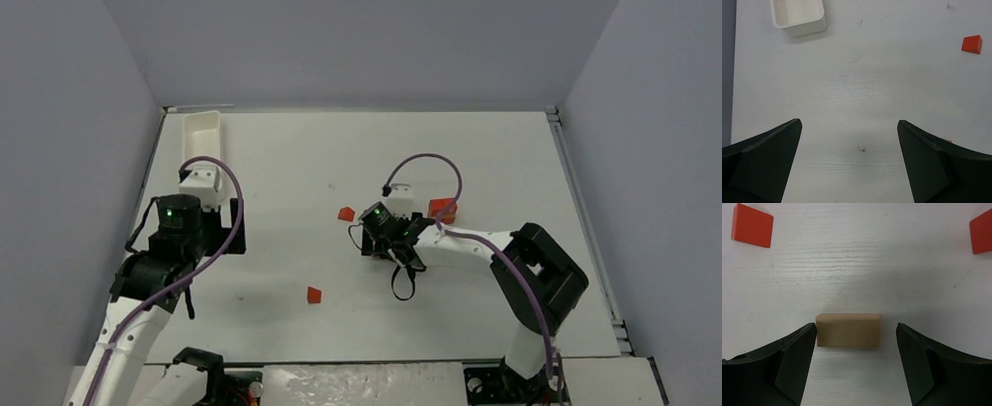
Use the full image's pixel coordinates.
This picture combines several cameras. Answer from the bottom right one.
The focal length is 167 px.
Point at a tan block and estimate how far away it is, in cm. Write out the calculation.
Position in the image: (848, 330)
Edges: (817, 330), (880, 330)
Size in pixels = 880 − 817 = 63 px
True size ≈ 5.6 cm
Depth = focal length × true size / size in pixels = 167 × 5.6 / 63 = 14.8 cm
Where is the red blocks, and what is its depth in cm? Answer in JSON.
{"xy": [752, 225], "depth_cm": 14.5}
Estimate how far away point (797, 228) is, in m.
0.153
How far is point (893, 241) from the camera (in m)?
0.149
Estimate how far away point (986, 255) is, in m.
0.145
